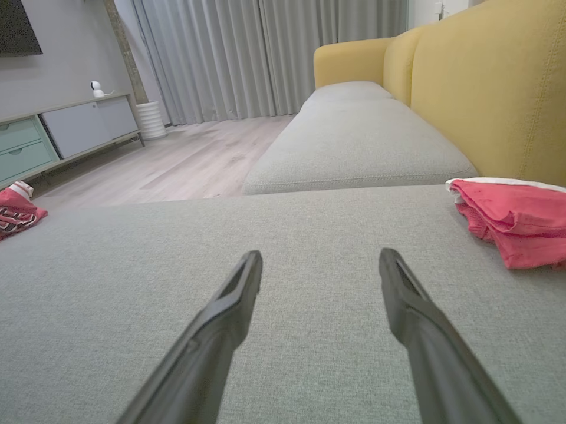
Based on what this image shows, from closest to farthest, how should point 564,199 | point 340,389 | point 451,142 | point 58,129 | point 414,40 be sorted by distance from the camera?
point 340,389
point 564,199
point 451,142
point 414,40
point 58,129

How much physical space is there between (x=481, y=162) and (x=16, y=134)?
2483 mm

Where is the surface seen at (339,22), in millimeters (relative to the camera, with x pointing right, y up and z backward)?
(621, 2051, -3221)

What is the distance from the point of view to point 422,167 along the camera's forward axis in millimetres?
600

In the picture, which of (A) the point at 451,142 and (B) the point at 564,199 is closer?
(B) the point at 564,199

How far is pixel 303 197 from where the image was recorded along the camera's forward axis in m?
0.466

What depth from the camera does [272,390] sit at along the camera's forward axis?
7.43 inches

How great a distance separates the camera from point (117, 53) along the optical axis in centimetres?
317.2

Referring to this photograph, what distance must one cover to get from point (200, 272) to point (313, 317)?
0.450 ft

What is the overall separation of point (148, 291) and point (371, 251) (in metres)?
0.229

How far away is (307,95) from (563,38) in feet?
11.058

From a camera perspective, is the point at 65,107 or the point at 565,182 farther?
the point at 65,107

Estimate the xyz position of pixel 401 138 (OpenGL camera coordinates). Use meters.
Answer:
(0.305, 0.189, -0.731)

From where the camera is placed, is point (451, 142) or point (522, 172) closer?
point (522, 172)

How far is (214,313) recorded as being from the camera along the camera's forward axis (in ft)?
0.256

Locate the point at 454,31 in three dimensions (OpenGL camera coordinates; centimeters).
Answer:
(51.4, 54.4, -84.3)

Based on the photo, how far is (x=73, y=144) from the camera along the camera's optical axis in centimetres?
230.0

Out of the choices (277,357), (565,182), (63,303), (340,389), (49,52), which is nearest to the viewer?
(340,389)

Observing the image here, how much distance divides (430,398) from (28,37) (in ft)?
10.503

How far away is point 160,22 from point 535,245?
14.129 feet

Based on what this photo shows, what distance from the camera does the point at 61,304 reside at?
1.013 feet

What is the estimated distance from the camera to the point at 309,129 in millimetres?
965

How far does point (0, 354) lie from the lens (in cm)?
26.6
